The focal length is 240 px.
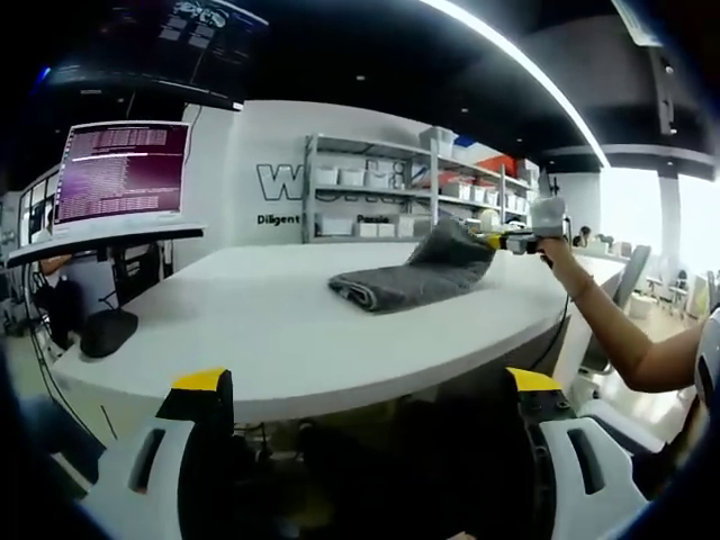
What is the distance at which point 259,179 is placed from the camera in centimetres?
255.9

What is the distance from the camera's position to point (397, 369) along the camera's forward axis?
185mm

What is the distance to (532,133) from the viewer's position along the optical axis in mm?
3060

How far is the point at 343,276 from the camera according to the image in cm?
40.1

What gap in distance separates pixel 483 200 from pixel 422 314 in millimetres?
3642

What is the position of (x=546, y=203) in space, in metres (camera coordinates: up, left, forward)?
(0.116, -0.318, 0.318)

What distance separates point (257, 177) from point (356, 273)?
9.004ft

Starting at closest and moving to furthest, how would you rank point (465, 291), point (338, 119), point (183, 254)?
point (465, 291) < point (183, 254) < point (338, 119)

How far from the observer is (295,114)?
2.552m

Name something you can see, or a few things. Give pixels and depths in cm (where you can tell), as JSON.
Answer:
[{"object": "monitor", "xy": [122, 171]}, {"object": "white table", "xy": [259, 338], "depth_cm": 22.7}, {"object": "dark grey towel", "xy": [407, 276], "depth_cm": 40.3}]

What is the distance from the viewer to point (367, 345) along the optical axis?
0.224 m

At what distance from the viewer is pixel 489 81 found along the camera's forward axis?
1997 mm

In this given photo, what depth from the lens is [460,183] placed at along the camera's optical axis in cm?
305.8

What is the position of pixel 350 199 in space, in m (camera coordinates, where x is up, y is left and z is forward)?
(0.922, 0.197, 3.069)

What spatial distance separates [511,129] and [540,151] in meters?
1.341

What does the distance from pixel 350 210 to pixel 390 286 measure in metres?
2.887

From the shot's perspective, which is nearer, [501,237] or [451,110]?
[501,237]

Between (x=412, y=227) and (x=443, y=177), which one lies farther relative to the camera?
(x=443, y=177)
